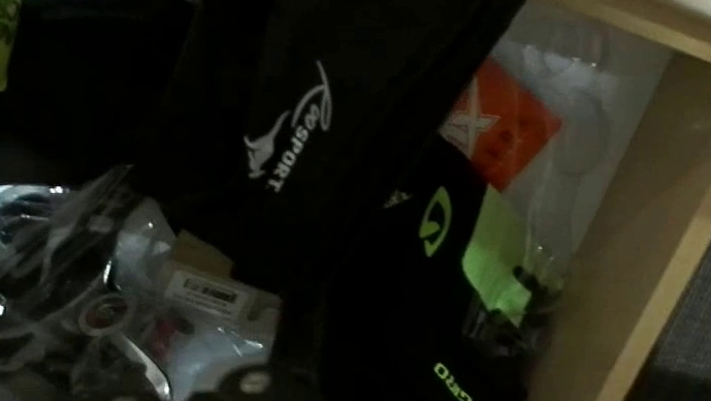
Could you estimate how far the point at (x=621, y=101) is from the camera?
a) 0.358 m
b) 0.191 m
a)
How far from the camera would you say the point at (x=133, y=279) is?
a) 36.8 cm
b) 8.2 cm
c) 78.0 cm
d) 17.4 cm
a)
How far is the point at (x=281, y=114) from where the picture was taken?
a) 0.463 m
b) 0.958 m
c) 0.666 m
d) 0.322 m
d)
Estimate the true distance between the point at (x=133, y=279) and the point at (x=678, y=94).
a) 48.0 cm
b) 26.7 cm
b)
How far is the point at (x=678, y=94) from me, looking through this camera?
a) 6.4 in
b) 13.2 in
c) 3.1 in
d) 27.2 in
b)
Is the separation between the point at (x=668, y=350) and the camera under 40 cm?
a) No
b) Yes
a)
